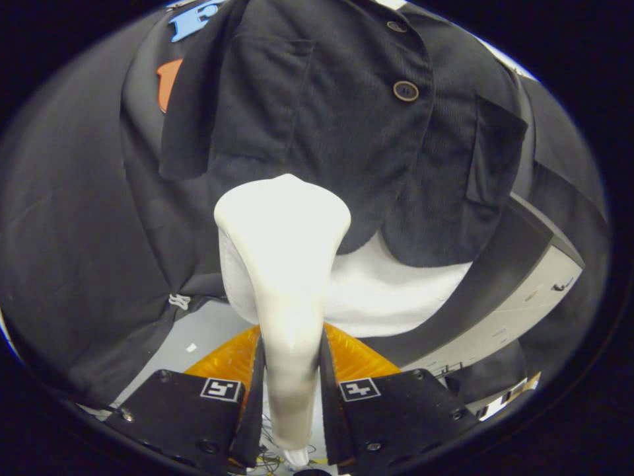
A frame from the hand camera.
What's the depth of the pale floor at column 204, row 330 in this frame?
A) 169 cm B) 87 cm
Answer:
B)
Is it the surface at column 237, row 177 or the surface at column 428, row 276 that's closer to the camera?
A) the surface at column 428, row 276 B) the surface at column 237, row 177
Answer:
B)
Distance of the jacket at column 329, row 119 from the lens?
A) 52 cm B) 15 cm C) 23 cm D) 35 cm
Answer:
B)
i need the depth for the surface at column 116, row 266
A) 61 cm B) 31 cm C) 237 cm D) 120 cm
Answer:
A)
What is the direct line distance between the jacket at column 329, row 119 and the pale floor at column 204, row 330?
A) 51 cm B) 111 cm
Answer:
B)
camera to the white form at column 389, row 297 distance pls
A) 43 cm B) 25 cm
Answer:
B)
What is the distance between the white form at column 389, row 297 and the surface at column 181, row 314, measured point to point?
A) 206 cm B) 116 cm C) 367 cm D) 65 cm
Answer:
B)
Give me the direct distance from the surface at column 237, row 177 to the surface at column 435, row 305.
A) 30 cm B) 14 cm
Answer:
A)
